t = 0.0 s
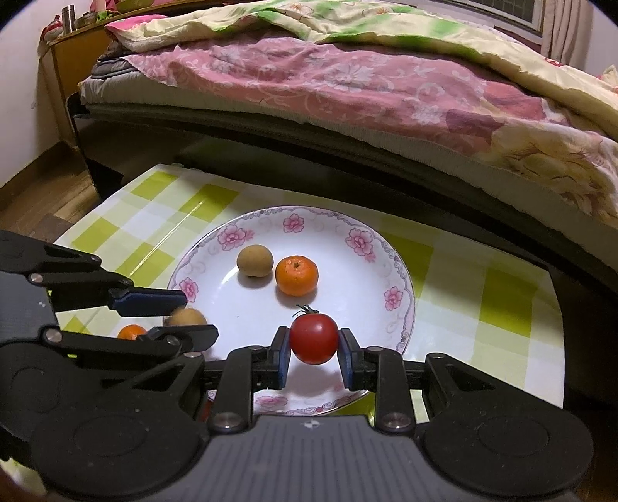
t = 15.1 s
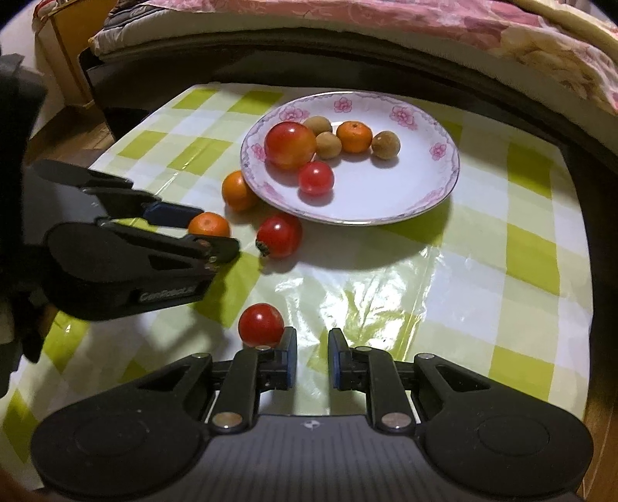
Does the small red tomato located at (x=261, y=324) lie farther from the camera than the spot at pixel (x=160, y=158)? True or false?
false

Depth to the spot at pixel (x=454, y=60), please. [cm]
21.6

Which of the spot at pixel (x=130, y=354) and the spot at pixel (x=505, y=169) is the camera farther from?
spot at pixel (x=505, y=169)

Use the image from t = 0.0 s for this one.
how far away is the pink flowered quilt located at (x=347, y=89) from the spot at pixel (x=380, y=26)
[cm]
12.5

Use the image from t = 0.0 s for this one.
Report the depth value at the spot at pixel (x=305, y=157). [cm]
28.1

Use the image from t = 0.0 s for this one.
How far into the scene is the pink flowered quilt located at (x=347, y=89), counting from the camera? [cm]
20.4

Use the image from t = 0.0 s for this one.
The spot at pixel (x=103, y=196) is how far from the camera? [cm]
77.0

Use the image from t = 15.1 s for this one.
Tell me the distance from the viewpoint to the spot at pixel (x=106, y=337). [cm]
17.8

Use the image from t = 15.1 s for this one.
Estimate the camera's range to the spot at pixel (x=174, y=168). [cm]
27.0

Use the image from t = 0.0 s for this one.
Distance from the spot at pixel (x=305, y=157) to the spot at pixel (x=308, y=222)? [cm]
7.5

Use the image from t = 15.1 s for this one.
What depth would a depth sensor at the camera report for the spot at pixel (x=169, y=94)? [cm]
45.6

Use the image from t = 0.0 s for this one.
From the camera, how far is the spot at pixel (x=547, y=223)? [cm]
18.5

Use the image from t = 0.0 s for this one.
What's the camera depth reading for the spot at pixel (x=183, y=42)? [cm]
30.4

